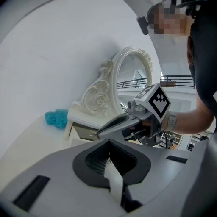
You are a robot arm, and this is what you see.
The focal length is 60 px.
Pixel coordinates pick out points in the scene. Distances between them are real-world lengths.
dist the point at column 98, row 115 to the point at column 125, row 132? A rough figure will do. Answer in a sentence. That's roughly 24 centimeters.
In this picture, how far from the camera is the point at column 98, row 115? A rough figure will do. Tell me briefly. About 35 centimeters from the camera.
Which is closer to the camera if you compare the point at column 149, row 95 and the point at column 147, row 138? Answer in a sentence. I'd say the point at column 149, row 95.
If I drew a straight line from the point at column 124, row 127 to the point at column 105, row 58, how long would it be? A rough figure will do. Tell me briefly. About 42 centimeters, straight-line.
